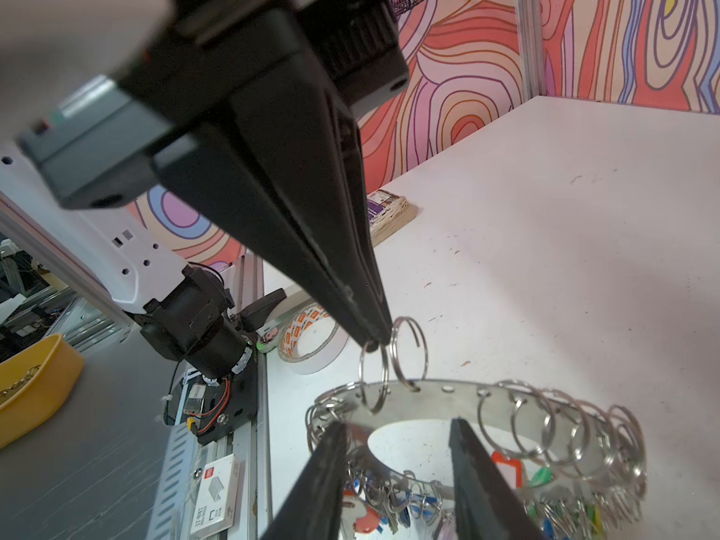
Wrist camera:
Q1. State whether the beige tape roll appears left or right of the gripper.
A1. left

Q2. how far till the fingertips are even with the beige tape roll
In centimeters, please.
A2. approx. 25.5 cm

